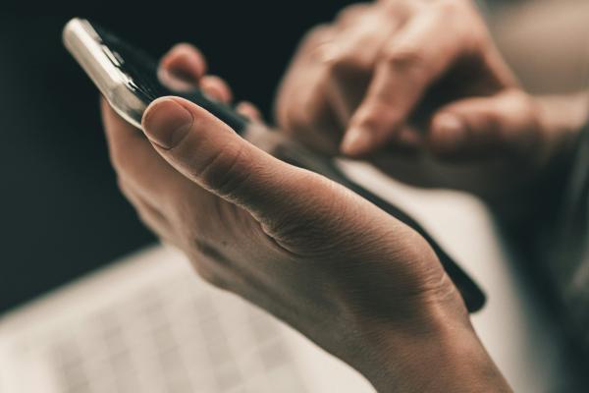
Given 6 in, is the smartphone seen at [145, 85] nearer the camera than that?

No

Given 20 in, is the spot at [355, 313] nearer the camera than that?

Yes

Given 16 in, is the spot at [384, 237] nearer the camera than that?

Yes

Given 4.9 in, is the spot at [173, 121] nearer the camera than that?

No

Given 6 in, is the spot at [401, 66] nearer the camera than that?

No

